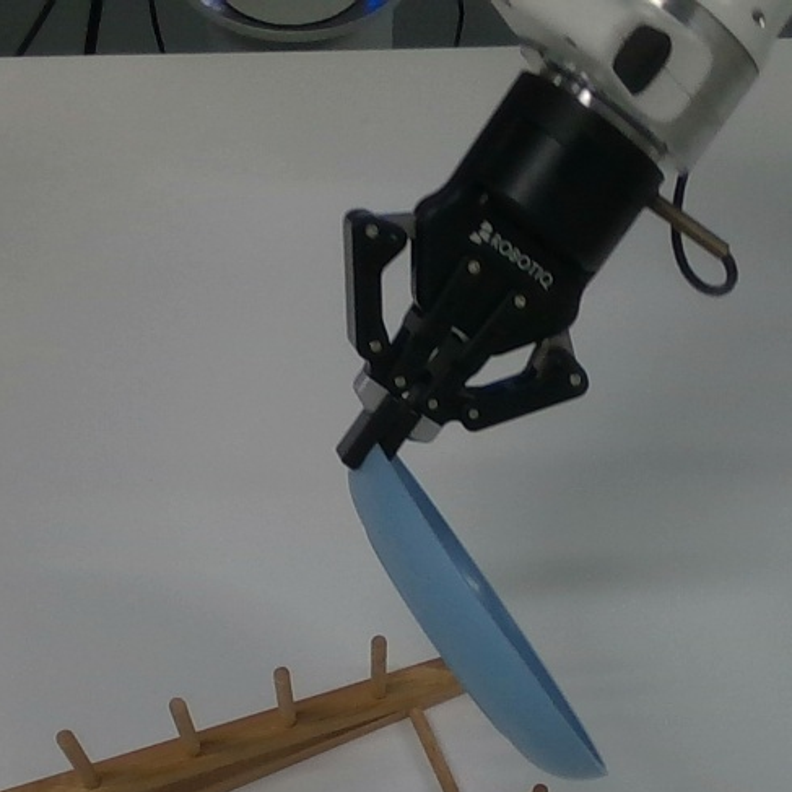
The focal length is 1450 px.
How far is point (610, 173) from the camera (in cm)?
58.6
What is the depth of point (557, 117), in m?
0.581
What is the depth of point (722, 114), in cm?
59.7
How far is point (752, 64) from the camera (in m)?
0.587
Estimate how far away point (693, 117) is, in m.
0.583
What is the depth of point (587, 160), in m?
0.582
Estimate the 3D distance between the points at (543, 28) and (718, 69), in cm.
7.6
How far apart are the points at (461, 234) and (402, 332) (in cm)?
5.2
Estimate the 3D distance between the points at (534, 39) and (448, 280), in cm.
10.3
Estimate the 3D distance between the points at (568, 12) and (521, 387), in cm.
16.2
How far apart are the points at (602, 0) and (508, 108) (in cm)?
8.2
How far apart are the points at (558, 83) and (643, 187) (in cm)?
5.4
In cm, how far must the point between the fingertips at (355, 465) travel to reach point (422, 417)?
3.7
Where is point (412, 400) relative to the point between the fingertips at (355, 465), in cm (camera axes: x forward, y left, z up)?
-1.1, -2.5, 2.8
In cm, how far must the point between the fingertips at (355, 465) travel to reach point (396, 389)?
4.2
